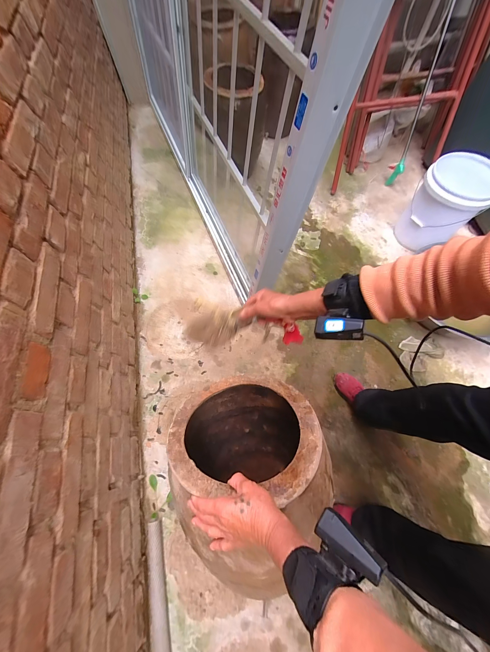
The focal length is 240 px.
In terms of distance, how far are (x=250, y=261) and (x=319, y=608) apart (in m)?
1.173

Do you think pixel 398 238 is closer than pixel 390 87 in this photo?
Yes

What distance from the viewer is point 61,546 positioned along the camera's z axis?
429 mm

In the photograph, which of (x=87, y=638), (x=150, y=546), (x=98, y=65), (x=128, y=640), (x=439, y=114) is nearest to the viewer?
(x=87, y=638)

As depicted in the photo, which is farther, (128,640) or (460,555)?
(128,640)

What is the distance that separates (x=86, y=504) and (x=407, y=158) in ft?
7.317

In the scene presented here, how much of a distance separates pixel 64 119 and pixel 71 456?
0.936m

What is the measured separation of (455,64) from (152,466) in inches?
108.61

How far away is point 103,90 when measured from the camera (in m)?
1.081

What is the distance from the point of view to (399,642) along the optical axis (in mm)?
192

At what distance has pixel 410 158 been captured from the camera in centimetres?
150.1

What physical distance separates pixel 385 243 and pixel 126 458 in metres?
1.524

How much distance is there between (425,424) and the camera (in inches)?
24.03

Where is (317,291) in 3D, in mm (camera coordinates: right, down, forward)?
(119, -56, 387)

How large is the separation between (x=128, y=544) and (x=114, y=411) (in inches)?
13.69

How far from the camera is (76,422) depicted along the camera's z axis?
1.729 feet

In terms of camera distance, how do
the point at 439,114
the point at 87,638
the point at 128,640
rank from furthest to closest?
1. the point at 439,114
2. the point at 128,640
3. the point at 87,638

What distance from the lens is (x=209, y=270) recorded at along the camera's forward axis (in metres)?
1.161

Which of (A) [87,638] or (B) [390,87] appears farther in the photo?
(B) [390,87]

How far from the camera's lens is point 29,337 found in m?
0.442

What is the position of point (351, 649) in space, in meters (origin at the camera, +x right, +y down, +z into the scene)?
(0.087, 0.264, 0.193)

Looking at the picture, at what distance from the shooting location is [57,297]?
1.762 ft

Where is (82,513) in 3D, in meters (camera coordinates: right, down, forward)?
(-0.342, 0.395, 0.498)
